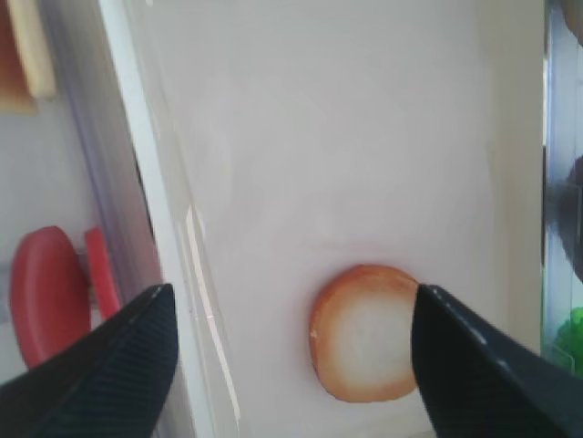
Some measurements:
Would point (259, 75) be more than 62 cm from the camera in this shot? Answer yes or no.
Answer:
no
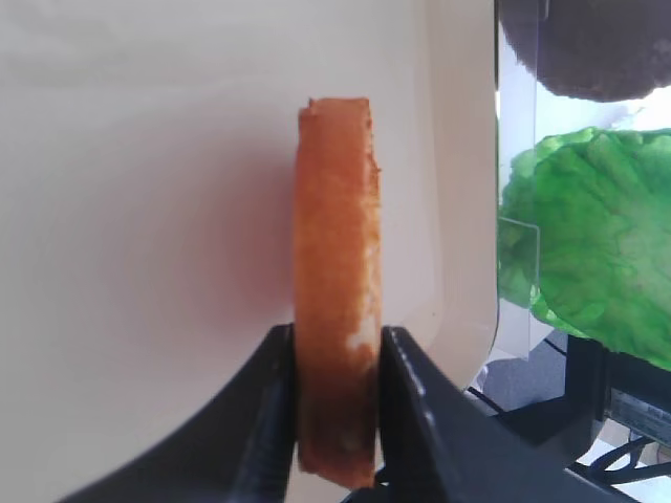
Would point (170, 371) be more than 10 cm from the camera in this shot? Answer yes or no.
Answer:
yes
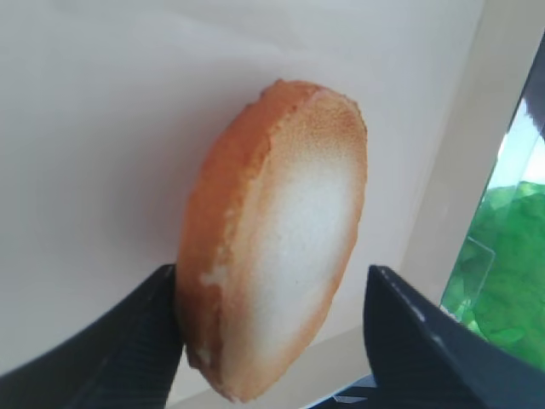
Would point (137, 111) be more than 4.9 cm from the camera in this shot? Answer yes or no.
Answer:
yes
